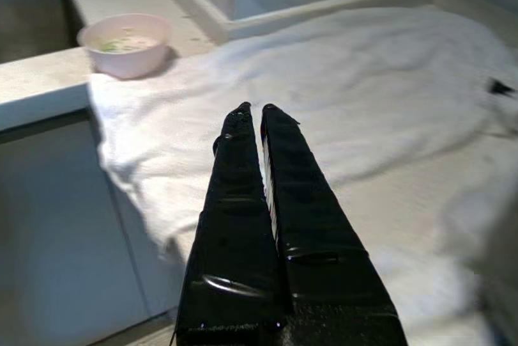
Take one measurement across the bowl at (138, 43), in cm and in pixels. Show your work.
Actual size ≈ 11.6 cm
Opposite edges: (88, 54), (169, 37)
Apparent size = √((169 − 88)² + (54 − 37)²) = 83 px
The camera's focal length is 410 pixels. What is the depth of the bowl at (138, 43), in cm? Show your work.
Distance from the camera = focal length × actual size / apparent size = 410 × 11.6 / 83 = 57.3 cm
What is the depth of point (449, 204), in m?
0.380
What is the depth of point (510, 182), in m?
0.391
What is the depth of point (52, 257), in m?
0.747
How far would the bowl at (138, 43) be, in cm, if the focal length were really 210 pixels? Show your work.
Distance from the camera = focal length × actual size / apparent size = 210 × 11.6 / 83 = 29.3 cm
